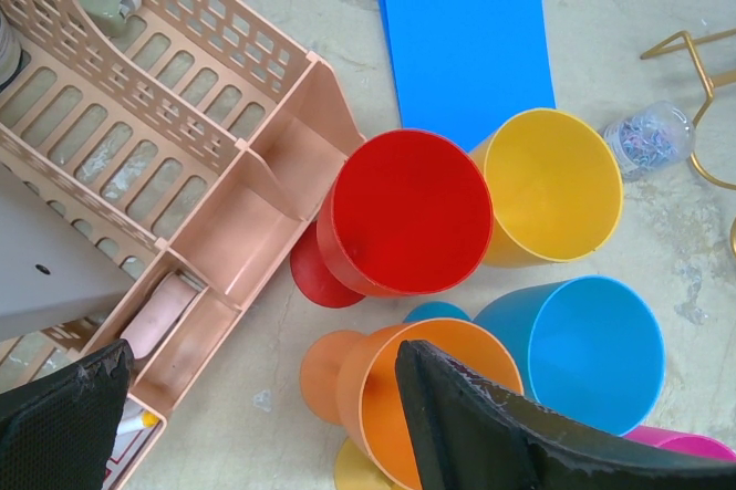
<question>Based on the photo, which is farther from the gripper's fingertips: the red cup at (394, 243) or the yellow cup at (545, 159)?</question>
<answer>the yellow cup</answer>
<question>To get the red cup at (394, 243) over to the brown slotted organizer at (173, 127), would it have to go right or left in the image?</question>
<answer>left</answer>
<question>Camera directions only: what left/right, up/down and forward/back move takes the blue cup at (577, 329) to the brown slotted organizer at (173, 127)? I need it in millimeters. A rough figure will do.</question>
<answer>left 259 mm, up 138 mm, forward 58 mm</answer>
